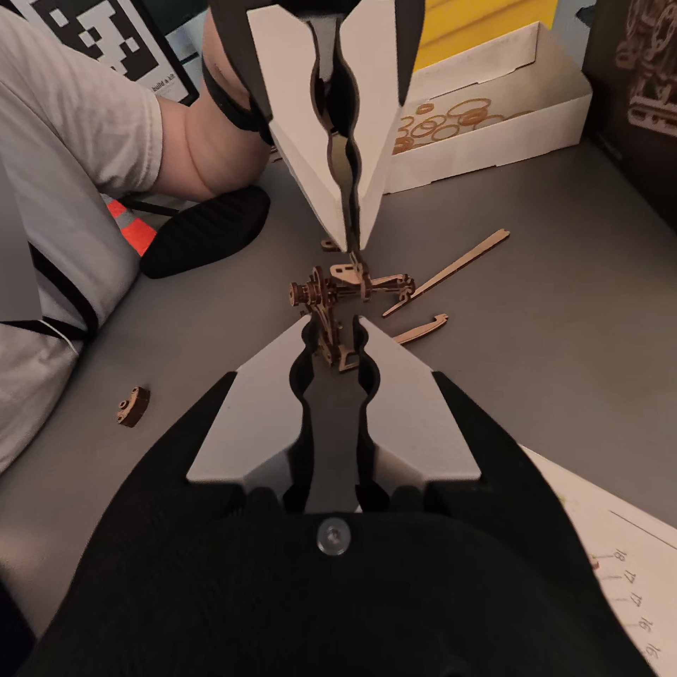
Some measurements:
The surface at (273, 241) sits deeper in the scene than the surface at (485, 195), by 8.2 cm.
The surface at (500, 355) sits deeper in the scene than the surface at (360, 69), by 3.2 cm.
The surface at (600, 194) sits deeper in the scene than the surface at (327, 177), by 6.1 cm.
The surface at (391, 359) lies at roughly 10.0 cm from the camera.
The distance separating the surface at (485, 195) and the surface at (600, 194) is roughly 7.2 cm.
